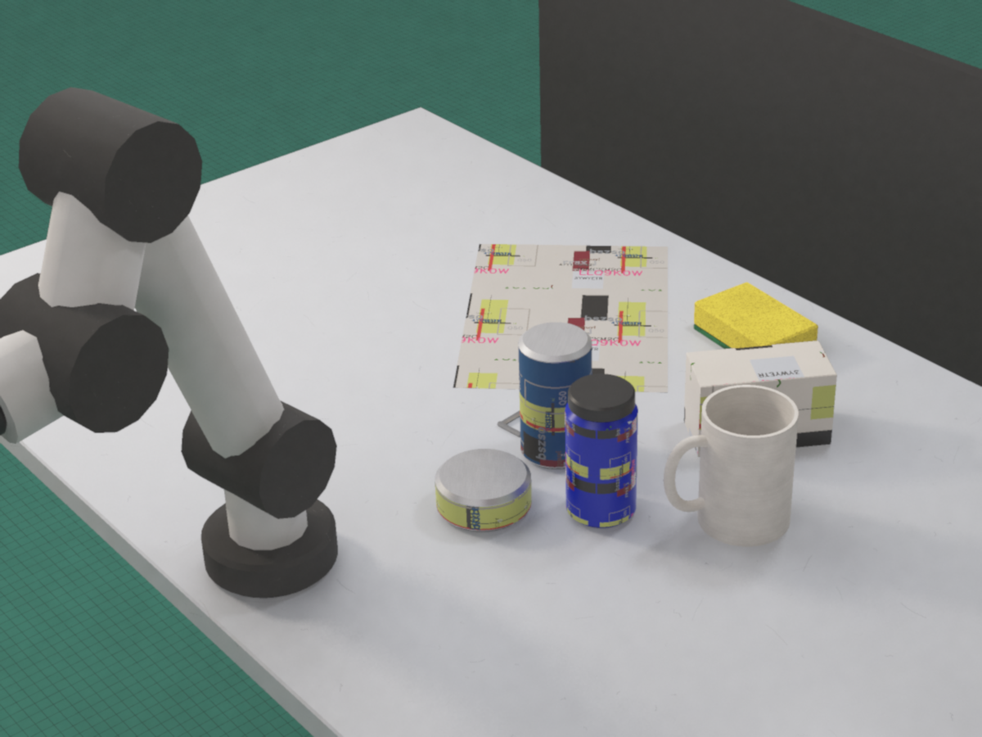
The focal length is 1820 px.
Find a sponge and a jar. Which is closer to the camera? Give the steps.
Sponge: at (750, 319), depth ~ 181.2 cm
Jar: at (601, 450), depth ~ 153.3 cm
Depths: 153.3 < 181.2
Closer: jar
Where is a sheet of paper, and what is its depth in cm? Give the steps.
Position in the image: (570, 293)
Edges: (466, 315), (667, 319)
Size in the image = sqrt((667 - 466)**2 + (319 - 315)**2) = 201 px
Real size ~ 20.9 cm
Distance = focal length * real size / size in the image = 1820 * 20.9 / 201 = 189.2 cm
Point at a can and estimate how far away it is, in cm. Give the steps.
Position in the image: (548, 387)
Edges: (555, 322), (555, 468)
Size in the image = 468 - 322 = 146 px
Real size ~ 13.4 cm
Distance = focal length * real size / size in the image = 1820 * 13.4 / 146 = 167.0 cm
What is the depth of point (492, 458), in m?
1.618
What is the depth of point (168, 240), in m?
1.297
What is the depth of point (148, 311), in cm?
134.0
